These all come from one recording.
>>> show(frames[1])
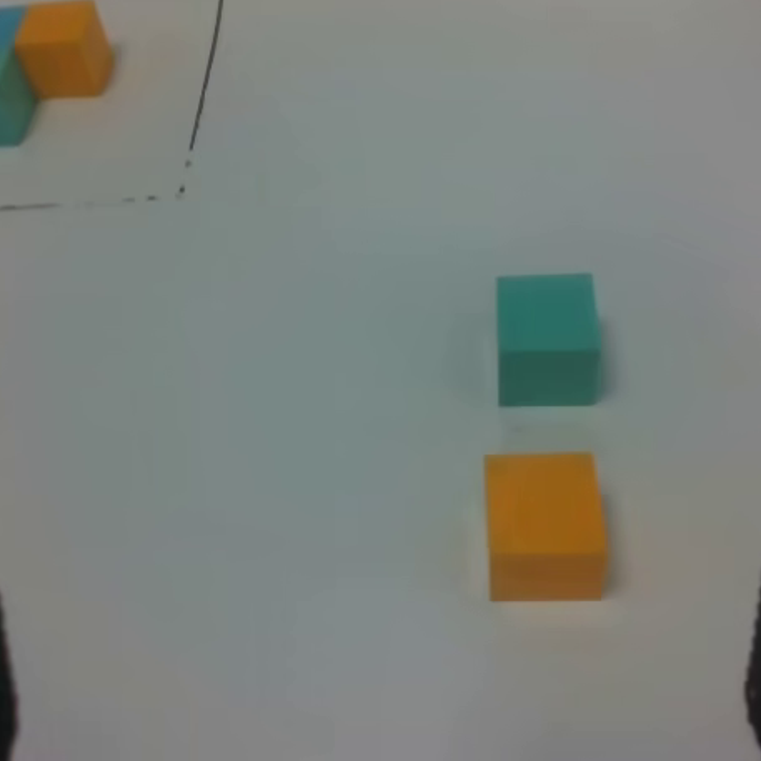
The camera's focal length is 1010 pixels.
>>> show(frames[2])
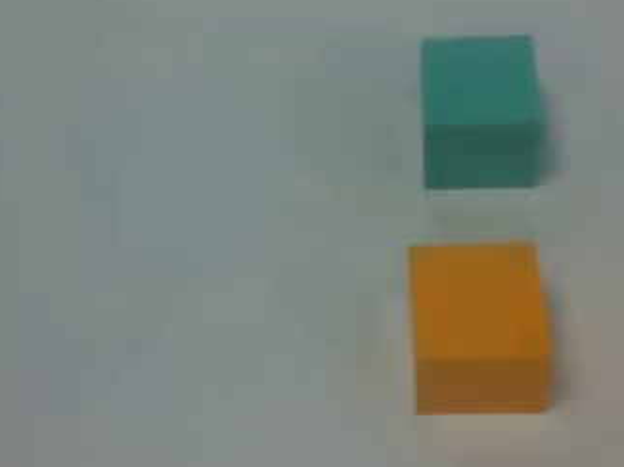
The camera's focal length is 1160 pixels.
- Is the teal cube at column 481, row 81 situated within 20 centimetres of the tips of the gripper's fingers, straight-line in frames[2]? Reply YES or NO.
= NO
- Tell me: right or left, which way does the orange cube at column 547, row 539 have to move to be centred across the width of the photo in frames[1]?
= left
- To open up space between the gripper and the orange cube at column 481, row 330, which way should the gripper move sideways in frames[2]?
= left
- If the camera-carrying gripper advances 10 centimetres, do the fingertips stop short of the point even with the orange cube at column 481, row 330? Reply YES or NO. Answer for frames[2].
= YES
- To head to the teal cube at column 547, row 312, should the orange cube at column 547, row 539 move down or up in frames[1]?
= up
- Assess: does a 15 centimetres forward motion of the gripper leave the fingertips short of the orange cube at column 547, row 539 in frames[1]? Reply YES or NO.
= YES
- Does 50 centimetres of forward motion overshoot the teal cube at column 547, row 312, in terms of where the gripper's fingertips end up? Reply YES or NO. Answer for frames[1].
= YES
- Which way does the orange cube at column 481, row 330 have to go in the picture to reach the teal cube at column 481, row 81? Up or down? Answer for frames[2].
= up
